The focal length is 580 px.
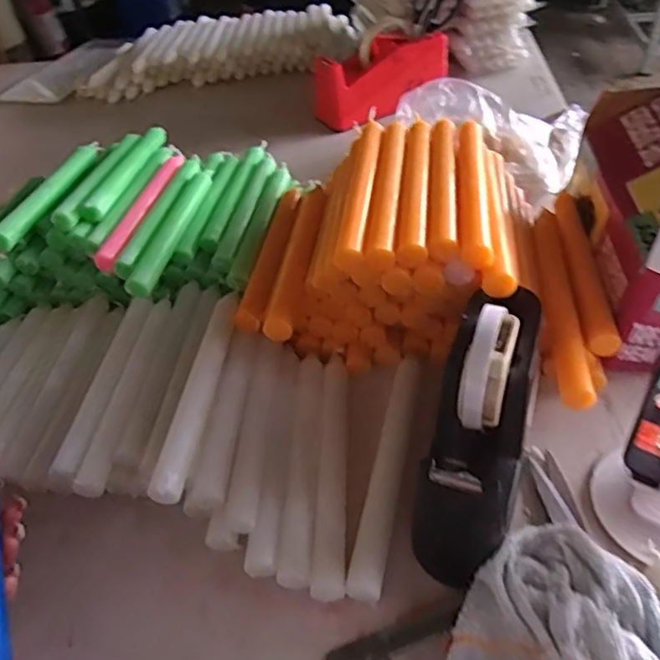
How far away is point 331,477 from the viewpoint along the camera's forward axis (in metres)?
0.443

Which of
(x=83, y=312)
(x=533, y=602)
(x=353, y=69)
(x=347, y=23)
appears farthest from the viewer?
(x=347, y=23)

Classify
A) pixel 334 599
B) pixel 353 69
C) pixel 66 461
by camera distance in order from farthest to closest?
pixel 353 69 → pixel 66 461 → pixel 334 599

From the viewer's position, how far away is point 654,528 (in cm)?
39.8

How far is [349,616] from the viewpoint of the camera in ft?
1.250

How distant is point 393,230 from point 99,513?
12.00 inches

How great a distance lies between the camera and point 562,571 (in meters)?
0.358

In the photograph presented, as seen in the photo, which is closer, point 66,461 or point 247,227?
point 66,461

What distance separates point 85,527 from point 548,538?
0.322 metres

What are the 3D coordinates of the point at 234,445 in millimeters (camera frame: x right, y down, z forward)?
(-71, 84, 440)

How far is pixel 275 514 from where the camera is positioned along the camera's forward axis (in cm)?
41.8

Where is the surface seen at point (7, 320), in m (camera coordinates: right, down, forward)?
(-0.329, -0.011, 0.598)

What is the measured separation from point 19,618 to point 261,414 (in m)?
0.205

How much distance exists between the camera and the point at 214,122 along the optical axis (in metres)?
1.016

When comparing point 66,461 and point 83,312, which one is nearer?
point 66,461

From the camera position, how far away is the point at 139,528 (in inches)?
17.15

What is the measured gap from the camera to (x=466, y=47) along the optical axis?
93.0 centimetres

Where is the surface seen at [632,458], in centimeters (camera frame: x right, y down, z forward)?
(18.4, 7.7, 36.1)

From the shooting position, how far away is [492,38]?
0.926 metres

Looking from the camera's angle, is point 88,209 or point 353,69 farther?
point 353,69

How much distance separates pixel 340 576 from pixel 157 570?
0.422 feet

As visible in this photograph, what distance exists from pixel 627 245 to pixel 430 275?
0.560 ft

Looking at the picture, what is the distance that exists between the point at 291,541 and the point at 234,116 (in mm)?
815
